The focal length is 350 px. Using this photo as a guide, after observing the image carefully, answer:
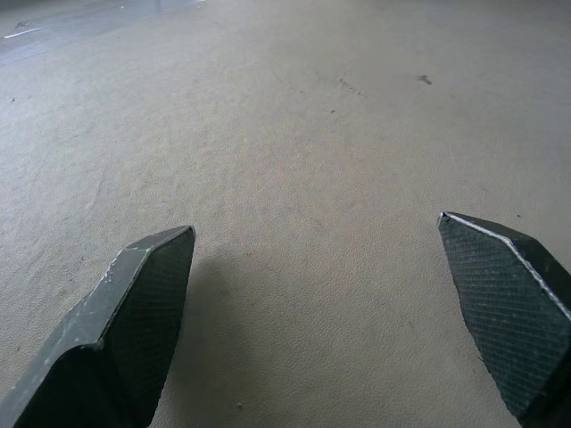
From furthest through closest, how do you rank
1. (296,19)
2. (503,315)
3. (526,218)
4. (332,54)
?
(296,19) → (332,54) → (526,218) → (503,315)

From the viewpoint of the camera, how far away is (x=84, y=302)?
6.4 centimetres

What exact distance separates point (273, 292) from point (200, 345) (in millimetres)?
24

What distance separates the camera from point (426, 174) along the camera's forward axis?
0.431 feet

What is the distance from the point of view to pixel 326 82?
18.0 cm

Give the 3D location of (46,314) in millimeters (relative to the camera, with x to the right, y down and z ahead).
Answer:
(-65, 27, 95)

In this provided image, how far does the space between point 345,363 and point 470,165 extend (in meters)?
0.092

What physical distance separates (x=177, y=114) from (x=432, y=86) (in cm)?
12.5

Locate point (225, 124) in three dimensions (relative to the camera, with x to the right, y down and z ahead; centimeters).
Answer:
(-2.7, -4.0, 15.6)

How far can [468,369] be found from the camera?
85 mm

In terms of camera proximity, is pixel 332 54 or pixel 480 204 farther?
pixel 332 54

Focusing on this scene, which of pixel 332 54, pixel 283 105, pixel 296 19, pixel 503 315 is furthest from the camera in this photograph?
pixel 296 19

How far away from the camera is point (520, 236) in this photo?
0.073m

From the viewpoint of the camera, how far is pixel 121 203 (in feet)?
0.405

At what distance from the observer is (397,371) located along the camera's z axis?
0.085m

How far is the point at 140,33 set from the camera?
230mm

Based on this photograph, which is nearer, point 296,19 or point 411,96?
point 411,96

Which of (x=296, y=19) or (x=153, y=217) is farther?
(x=296, y=19)

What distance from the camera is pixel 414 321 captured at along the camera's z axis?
93 mm

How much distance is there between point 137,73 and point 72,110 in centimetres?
4.2

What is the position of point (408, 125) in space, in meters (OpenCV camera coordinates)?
(0.053, -0.039, 0.153)

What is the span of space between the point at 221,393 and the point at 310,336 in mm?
25

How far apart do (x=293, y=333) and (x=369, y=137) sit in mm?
91
